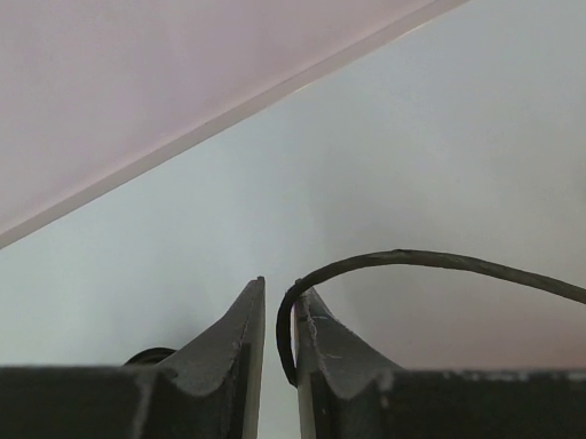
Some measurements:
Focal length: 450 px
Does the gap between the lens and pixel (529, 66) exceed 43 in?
no
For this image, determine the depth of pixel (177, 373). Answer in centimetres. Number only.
7.1
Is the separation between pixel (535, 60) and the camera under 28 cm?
no
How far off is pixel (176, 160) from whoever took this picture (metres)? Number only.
0.530
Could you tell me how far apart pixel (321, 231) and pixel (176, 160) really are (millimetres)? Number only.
202
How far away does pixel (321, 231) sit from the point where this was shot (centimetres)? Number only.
44.9
